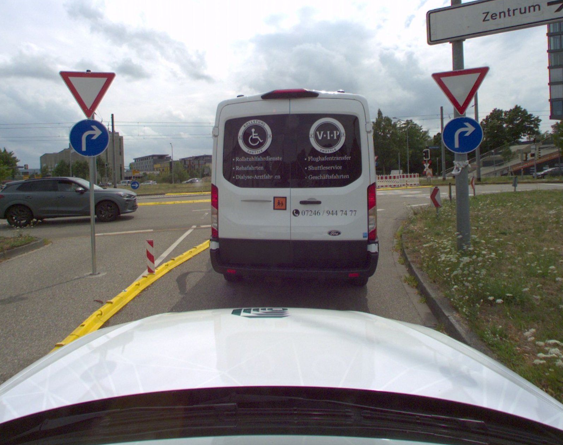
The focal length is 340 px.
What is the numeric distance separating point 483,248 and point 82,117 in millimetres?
7106

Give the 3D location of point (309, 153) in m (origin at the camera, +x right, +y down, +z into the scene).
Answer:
(0.31, -0.79, 3.96)

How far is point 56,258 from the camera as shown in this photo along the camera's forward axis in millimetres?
6529

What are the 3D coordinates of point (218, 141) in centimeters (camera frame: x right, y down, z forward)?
(-78, -98, 405)

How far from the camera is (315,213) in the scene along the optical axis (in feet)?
12.9

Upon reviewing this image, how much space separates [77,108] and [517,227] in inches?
350

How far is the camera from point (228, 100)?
158 inches

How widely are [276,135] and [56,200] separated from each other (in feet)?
33.0

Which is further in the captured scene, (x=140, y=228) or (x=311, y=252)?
(x=140, y=228)

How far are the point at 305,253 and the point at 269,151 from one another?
1.22 m

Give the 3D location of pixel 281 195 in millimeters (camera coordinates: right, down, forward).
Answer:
(-18, -318, 3976)

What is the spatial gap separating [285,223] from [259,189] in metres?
0.49

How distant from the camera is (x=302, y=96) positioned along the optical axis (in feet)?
12.7

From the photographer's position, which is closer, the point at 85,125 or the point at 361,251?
the point at 361,251

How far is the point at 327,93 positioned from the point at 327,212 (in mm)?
1410

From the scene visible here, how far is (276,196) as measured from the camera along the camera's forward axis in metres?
3.98

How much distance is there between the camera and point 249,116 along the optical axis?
3.97 m

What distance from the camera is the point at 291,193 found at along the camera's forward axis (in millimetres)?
3954

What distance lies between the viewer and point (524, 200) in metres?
14.4

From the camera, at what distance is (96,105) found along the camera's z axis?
16.7ft

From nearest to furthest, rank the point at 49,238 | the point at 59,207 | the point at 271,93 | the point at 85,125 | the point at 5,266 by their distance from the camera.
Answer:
the point at 271,93, the point at 85,125, the point at 5,266, the point at 49,238, the point at 59,207

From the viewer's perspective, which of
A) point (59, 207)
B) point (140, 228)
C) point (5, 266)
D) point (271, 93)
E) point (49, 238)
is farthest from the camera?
point (59, 207)

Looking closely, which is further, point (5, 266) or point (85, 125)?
point (5, 266)
